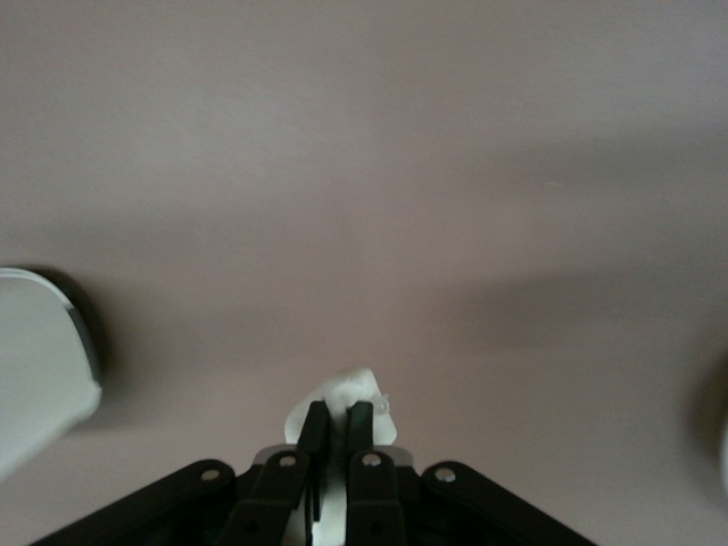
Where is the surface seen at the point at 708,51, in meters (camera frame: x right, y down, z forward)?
(0.201, -0.133, 0.258)

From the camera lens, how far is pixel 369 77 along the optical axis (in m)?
0.284

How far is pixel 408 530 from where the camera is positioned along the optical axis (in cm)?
10.4

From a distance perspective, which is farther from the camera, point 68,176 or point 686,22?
point 68,176

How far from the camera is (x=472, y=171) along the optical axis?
29.3 cm

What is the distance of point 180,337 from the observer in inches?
13.93

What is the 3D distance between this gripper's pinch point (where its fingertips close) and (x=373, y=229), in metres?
0.177

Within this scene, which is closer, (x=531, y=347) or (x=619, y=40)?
(x=619, y=40)

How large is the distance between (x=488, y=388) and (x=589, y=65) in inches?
9.02

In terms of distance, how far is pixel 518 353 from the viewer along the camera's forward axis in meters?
0.325

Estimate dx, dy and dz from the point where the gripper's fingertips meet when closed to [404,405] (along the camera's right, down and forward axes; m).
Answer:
(0.039, 0.038, 0.183)

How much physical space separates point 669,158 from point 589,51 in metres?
0.084

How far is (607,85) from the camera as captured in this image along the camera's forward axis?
269 mm

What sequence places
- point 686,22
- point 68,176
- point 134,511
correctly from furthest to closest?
point 68,176 > point 686,22 > point 134,511

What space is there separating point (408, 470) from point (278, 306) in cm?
23.2

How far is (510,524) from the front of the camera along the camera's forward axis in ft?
0.301

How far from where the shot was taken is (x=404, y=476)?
12.1 cm

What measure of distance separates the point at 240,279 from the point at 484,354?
191 millimetres

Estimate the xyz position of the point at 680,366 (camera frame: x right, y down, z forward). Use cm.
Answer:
(22.5, 6.4, 31.4)

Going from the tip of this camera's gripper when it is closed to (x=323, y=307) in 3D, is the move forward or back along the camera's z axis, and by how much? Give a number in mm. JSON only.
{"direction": "forward", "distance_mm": 168}

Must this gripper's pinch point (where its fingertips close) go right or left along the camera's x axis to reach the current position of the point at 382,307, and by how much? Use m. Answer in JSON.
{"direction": "right", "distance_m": 0.022}

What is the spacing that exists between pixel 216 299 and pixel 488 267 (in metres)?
0.205

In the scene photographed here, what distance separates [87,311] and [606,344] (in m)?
0.404

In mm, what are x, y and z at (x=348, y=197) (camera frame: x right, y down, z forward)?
(-13, -56, 307)

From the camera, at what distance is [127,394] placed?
37.5 centimetres

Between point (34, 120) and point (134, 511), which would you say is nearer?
point (134, 511)

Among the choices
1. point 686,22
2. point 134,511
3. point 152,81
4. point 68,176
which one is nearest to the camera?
point 134,511
